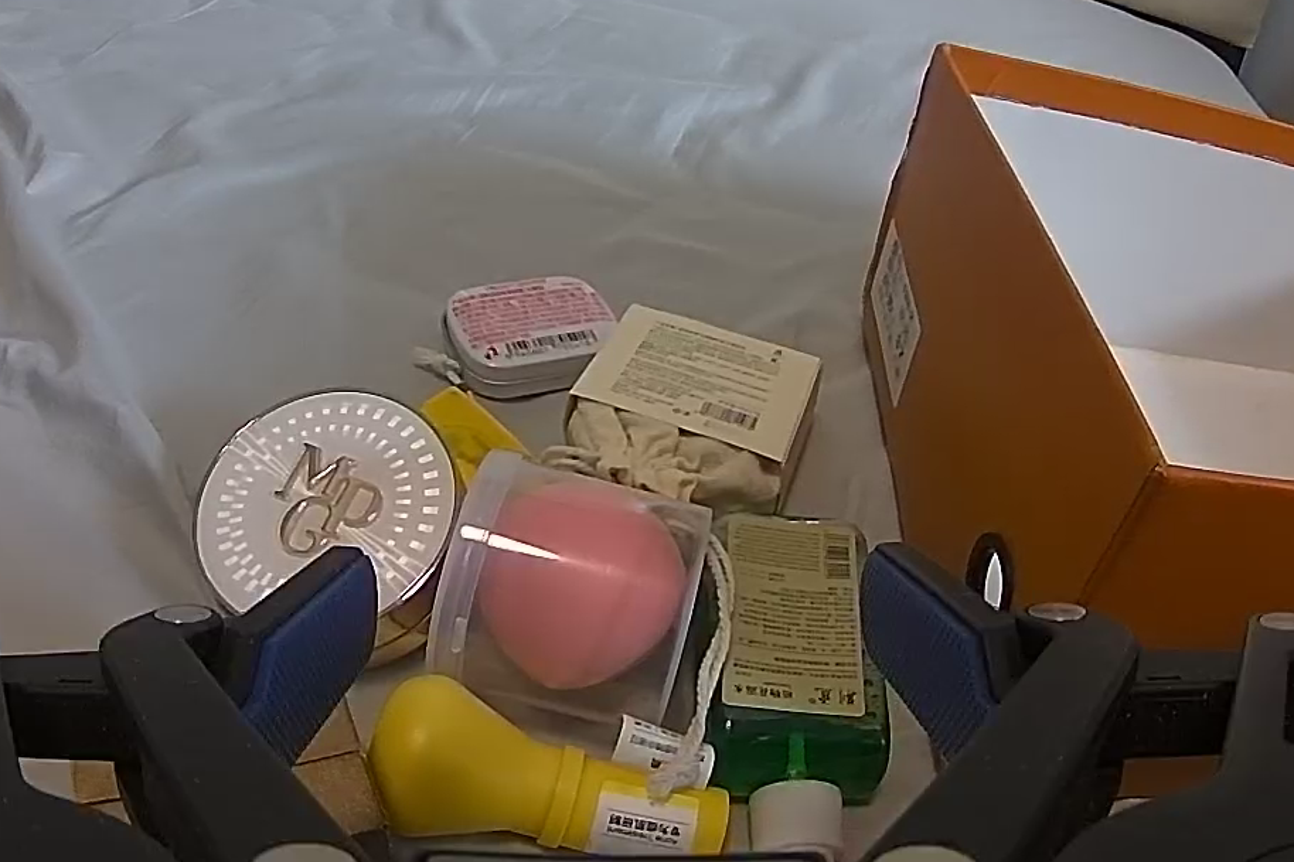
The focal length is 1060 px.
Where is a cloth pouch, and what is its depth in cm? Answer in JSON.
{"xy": [661, 456], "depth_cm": 30.4}
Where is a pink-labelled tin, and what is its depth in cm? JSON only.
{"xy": [527, 329], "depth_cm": 36.7}
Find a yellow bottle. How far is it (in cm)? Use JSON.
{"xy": [527, 782], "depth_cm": 21.7}
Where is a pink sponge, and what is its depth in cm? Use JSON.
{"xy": [572, 600], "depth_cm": 24.3}
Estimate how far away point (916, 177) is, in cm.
35.2
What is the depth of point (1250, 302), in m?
0.402
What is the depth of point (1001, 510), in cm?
24.6
